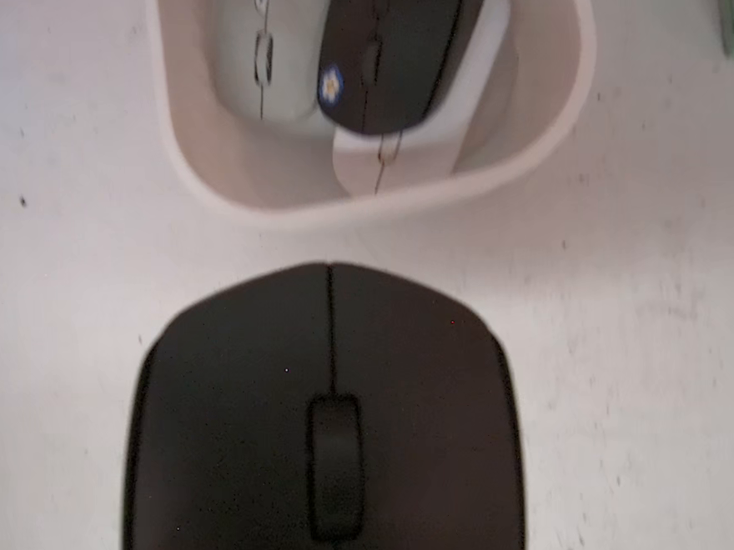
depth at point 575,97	20.6cm
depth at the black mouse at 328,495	7.0cm
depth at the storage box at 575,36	21.3cm
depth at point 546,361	25.8cm
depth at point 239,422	7.3cm
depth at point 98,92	29.6cm
